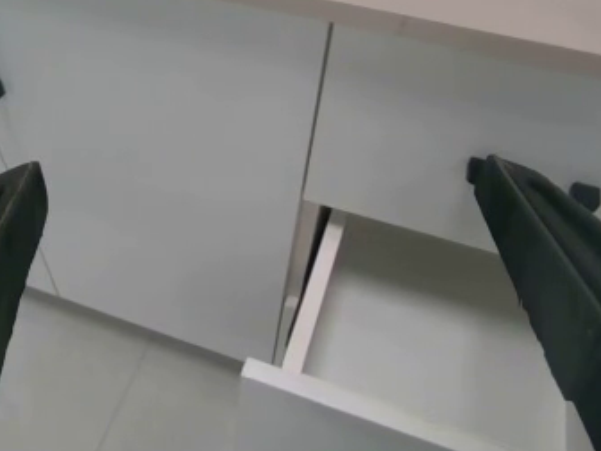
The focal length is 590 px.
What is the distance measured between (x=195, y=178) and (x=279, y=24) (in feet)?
0.704

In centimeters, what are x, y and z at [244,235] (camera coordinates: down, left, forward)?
(1.0, 6.6, 64.8)

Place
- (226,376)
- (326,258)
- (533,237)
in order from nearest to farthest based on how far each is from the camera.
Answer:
(533,237) → (326,258) → (226,376)

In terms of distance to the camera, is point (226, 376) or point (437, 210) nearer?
point (437, 210)

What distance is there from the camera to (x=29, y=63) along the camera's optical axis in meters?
0.519

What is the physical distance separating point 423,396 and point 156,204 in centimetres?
36.4

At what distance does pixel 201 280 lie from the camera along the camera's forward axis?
29.40 inches

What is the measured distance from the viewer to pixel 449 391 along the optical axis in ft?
2.201

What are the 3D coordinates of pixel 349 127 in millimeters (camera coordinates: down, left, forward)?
(-82, -39, 492)

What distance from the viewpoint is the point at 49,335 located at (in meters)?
0.969

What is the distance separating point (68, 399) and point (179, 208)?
1.585ft

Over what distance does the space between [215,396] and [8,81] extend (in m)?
0.616

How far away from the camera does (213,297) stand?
77.5cm

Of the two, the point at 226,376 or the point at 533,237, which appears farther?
the point at 226,376

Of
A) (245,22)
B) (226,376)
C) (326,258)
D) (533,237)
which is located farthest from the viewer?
(226,376)

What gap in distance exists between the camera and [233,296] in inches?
29.78

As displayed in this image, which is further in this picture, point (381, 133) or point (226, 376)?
point (226, 376)

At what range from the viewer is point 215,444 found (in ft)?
3.012

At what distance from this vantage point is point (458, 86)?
0.434 meters

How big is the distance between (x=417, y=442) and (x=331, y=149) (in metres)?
0.249

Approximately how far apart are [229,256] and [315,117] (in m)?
0.255

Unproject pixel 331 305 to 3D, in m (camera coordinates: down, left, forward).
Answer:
(0.094, -0.034, 0.706)

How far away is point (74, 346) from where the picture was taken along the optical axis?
967mm
